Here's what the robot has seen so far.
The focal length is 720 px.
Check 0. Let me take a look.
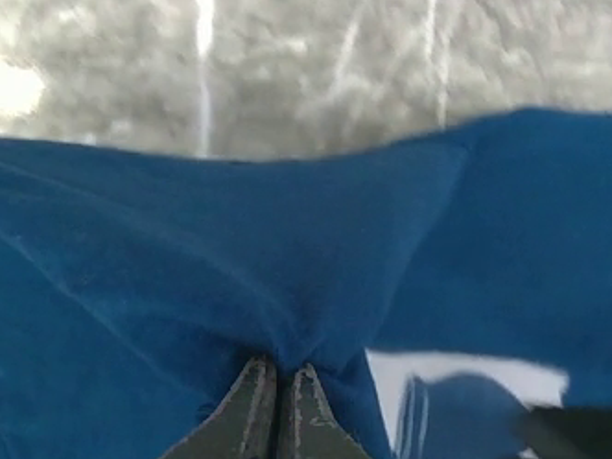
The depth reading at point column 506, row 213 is 34.8 cm.
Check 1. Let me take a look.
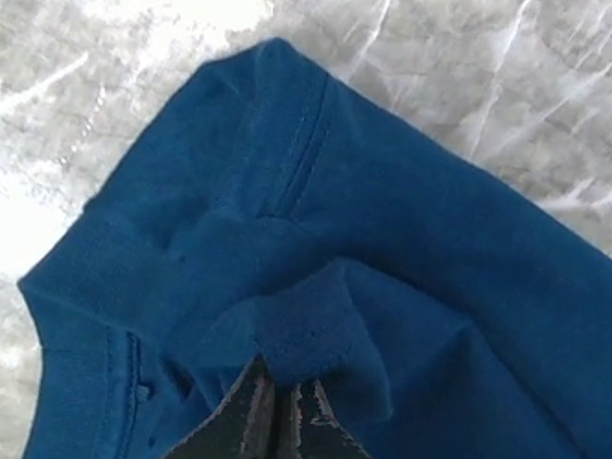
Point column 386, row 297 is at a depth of 16.0 cm.
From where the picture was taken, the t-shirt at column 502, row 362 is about 17.7 cm away.
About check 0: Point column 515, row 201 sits 34.8 cm from the camera.
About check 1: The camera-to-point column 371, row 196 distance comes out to 16.8 cm.
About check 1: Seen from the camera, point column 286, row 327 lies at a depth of 14.3 cm.
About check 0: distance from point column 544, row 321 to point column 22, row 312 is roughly 24.7 cm
